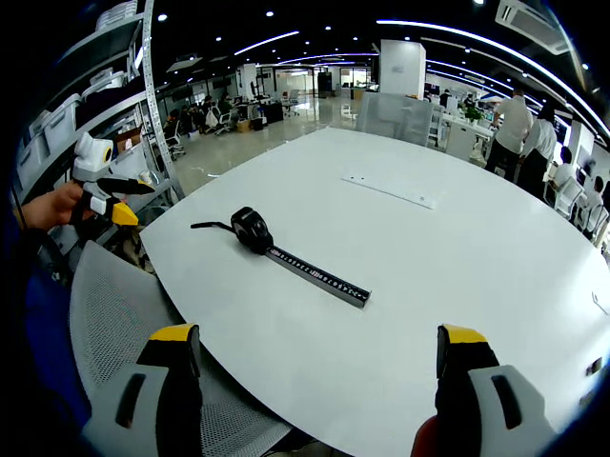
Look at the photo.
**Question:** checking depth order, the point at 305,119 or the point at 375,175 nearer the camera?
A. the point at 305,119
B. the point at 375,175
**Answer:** B

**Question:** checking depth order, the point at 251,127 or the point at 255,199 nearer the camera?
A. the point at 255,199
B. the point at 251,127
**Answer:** A

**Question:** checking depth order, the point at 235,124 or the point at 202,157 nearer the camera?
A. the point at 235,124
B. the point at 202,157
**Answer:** B

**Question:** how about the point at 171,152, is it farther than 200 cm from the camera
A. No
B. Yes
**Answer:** B

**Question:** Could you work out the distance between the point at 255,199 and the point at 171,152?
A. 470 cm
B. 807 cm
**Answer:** A

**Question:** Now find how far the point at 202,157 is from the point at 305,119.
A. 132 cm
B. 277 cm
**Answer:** B

